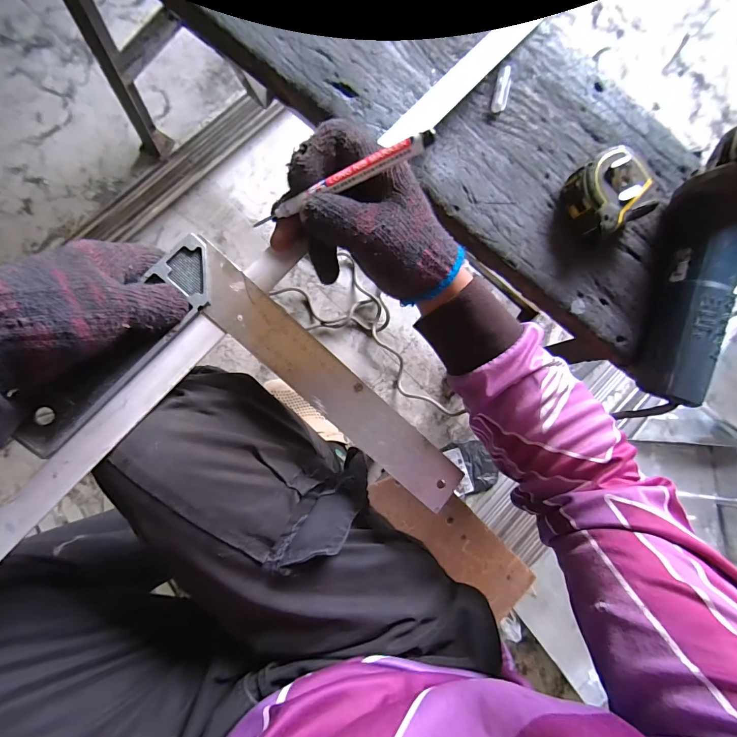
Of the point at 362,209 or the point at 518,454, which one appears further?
the point at 518,454

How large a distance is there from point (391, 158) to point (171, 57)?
30.55 inches

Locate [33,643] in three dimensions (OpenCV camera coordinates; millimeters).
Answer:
(-276, 226, 305)

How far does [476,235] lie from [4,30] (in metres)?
0.926

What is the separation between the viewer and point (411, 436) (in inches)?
12.49

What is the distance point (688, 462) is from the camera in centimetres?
82.4

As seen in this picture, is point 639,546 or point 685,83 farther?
point 685,83

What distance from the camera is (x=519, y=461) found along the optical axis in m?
0.304

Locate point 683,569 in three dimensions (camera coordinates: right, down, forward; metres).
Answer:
(0.186, 0.119, 0.219)

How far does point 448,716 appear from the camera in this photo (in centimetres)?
21.9

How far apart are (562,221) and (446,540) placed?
1.440ft

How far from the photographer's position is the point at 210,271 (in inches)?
11.32

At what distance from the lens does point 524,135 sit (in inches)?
15.34

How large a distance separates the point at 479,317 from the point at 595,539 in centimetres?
17.2

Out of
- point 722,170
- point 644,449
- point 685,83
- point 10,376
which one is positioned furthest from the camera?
point 685,83

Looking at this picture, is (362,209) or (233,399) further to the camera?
(233,399)

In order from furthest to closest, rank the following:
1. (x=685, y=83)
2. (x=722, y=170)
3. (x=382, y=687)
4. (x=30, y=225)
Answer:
1. (x=685, y=83)
2. (x=30, y=225)
3. (x=722, y=170)
4. (x=382, y=687)

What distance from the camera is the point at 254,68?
36.2cm

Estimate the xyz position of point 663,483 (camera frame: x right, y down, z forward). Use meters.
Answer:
(0.220, 0.086, 0.277)

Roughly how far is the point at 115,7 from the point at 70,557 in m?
0.931

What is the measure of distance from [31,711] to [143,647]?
7.7 centimetres

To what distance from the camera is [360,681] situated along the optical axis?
27.3cm

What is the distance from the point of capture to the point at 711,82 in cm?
90.6
